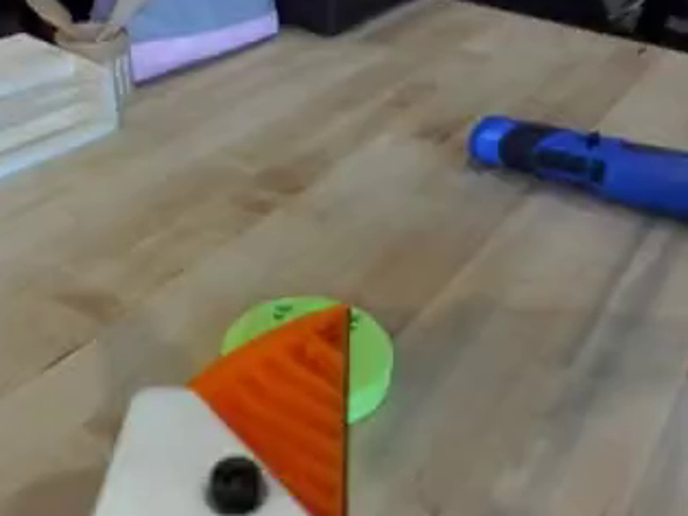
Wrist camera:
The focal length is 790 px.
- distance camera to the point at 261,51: 80 centimeters
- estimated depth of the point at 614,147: 58 centimeters
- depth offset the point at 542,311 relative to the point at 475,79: -30 centimeters
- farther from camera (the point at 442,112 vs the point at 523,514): the point at 442,112
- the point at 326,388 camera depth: 17 centimeters
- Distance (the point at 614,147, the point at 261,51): 38 centimeters
